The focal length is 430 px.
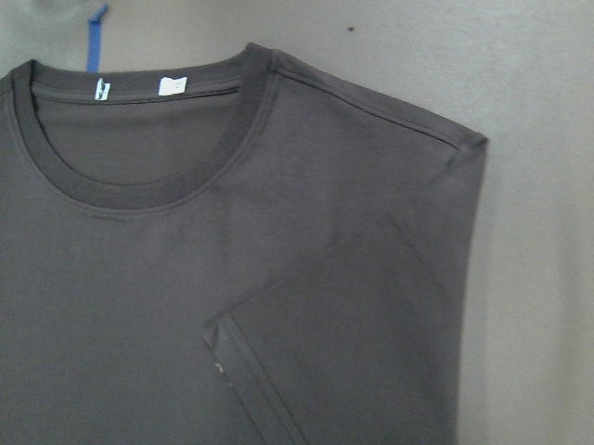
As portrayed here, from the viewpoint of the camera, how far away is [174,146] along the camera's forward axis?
11.58 inches

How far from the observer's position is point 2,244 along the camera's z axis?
31.1 centimetres

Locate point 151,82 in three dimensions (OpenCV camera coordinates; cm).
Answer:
(-10.3, -9.7, 30.1)

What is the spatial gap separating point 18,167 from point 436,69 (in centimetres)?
30.1

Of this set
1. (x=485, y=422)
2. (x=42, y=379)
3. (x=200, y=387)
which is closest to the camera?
(x=485, y=422)

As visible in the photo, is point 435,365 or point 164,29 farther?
point 164,29

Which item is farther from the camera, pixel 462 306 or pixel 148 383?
pixel 148 383

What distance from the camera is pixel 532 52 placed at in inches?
10.07

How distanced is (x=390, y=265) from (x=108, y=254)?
7.45 inches

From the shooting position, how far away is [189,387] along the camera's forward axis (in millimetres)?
273

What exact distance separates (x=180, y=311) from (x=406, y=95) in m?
0.200

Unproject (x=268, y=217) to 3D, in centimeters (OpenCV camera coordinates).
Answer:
(-1.9, -0.2, 27.5)

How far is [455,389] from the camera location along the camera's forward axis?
0.242m

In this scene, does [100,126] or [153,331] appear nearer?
[153,331]

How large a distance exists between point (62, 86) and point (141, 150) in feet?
0.271

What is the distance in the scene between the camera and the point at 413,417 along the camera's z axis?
24.3cm

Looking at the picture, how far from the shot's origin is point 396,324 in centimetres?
25.1

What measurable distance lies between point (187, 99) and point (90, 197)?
3.82 inches

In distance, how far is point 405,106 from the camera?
265mm

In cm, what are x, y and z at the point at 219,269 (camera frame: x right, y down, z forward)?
(-5.1, 3.1, 27.8)

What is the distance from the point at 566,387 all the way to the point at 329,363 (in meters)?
0.130

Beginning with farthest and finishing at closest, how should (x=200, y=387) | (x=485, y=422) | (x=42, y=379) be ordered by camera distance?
(x=42, y=379) → (x=200, y=387) → (x=485, y=422)

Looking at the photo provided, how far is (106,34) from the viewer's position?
1.033 feet
